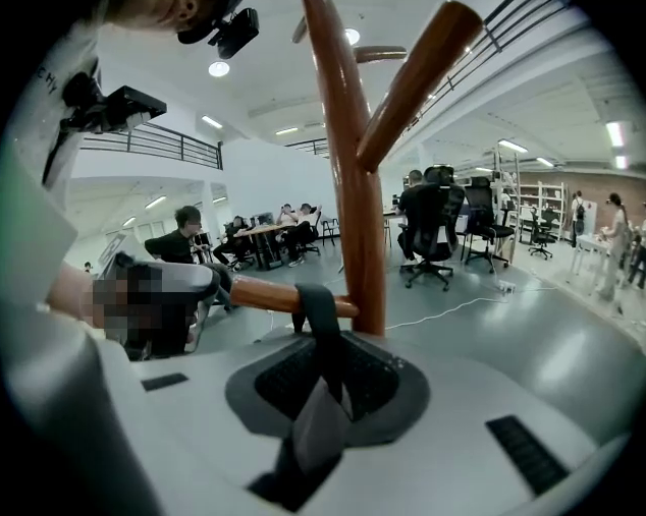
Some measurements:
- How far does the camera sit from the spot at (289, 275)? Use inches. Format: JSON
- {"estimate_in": 100.6}
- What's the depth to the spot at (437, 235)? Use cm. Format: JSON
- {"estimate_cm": 125.9}
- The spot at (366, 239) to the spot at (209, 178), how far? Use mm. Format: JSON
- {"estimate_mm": 5412}
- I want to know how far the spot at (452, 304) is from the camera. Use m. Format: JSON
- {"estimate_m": 1.132}
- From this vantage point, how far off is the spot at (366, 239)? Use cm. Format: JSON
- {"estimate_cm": 10.5}
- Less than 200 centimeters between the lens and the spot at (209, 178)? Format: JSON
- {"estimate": false}
